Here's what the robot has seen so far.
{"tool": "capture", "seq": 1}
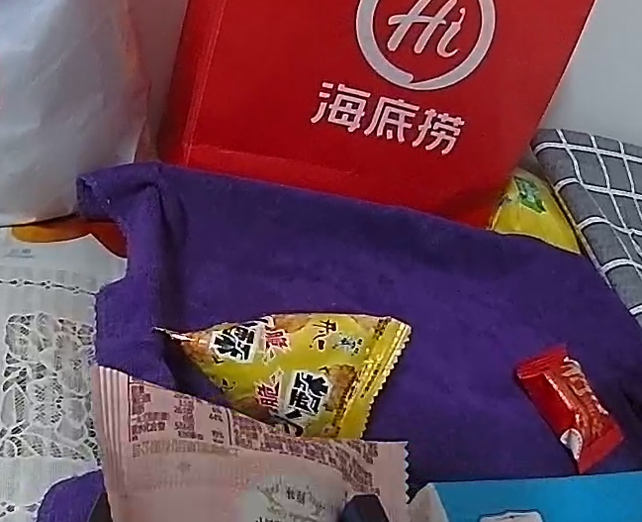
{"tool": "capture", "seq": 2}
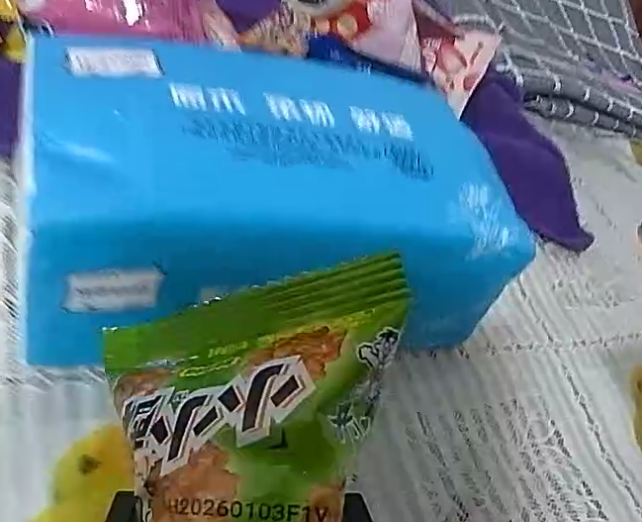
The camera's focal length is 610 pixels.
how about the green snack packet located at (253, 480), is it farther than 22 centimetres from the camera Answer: No.
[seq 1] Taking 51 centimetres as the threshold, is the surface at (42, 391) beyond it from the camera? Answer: No.
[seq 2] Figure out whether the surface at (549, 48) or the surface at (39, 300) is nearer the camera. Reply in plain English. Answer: Between the surface at (39, 300) and the surface at (549, 48), the one closer to the camera is the surface at (39, 300).
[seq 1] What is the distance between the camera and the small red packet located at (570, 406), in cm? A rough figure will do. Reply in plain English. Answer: The range from the camera to the small red packet located at (570, 406) is 30 centimetres.
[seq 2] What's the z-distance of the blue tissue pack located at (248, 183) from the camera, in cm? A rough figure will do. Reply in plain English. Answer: From the lens, the blue tissue pack located at (248, 183) is about 15 centimetres away.
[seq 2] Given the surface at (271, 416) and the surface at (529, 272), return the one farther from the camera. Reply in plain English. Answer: Ranking the surface at (271, 416) and the surface at (529, 272) by depth, the farther comes out as the surface at (529, 272).
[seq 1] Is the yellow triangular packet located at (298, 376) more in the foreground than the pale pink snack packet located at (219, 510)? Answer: No.
